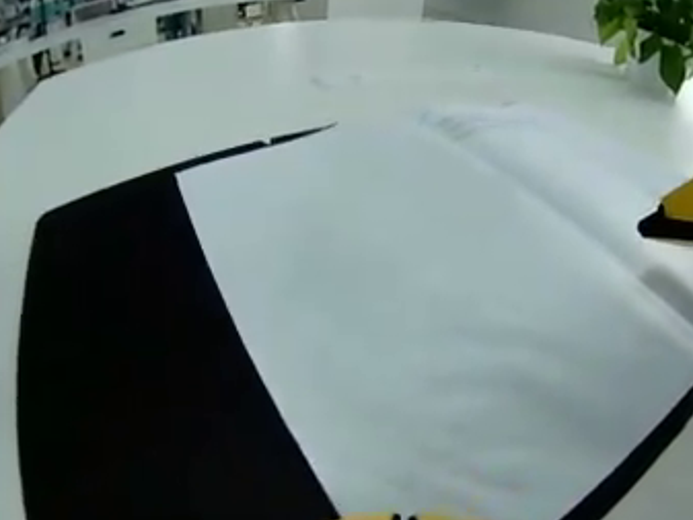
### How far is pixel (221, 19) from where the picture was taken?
4164 millimetres

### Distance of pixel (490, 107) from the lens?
395 millimetres

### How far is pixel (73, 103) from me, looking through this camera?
502 millimetres

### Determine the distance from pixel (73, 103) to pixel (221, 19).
4538 millimetres

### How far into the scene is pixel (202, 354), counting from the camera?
167 millimetres

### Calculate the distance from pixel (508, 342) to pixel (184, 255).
165 millimetres

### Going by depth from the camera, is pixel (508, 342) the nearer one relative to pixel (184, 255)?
Yes

